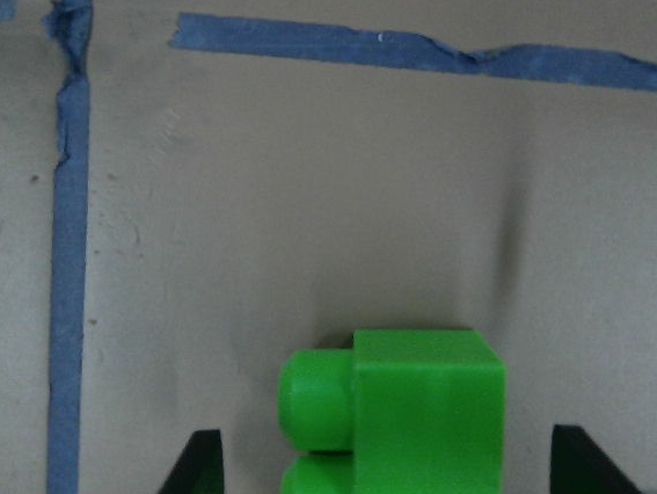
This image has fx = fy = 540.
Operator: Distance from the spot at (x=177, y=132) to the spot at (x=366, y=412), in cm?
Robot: 9.6 centimetres.
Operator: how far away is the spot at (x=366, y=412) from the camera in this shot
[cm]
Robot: 13.1 centimetres.
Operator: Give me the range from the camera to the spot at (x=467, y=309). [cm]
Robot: 16.3 centimetres.
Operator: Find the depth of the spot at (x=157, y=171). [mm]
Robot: 162 millimetres.
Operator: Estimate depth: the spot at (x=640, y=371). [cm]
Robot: 16.3 centimetres.
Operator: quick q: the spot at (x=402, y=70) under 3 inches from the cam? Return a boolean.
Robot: False
